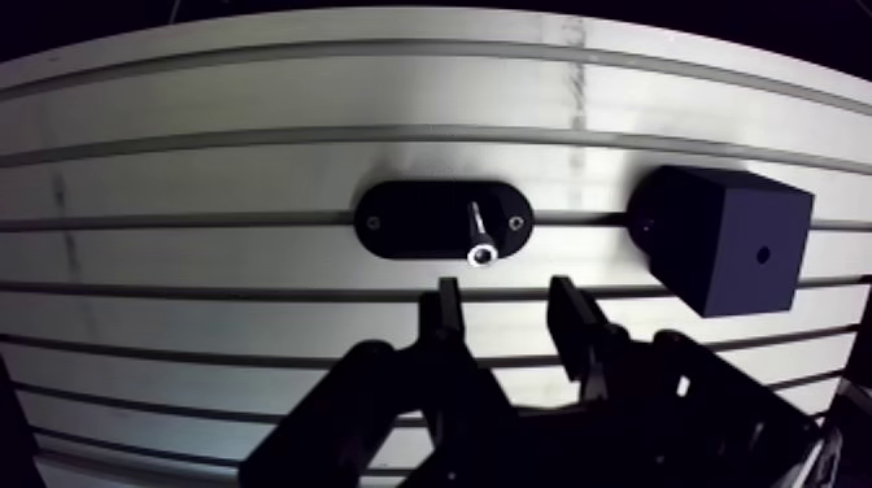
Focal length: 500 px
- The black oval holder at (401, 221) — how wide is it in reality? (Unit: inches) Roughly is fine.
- 2 in
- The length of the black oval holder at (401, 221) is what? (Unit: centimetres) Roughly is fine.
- 10 cm
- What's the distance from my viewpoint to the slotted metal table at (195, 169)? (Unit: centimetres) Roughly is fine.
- 28 cm
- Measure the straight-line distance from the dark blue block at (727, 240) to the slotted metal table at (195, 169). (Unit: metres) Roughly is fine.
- 0.31 m
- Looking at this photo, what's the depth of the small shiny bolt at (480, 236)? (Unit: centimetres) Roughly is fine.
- 25 cm
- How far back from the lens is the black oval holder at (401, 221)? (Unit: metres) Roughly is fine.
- 0.28 m
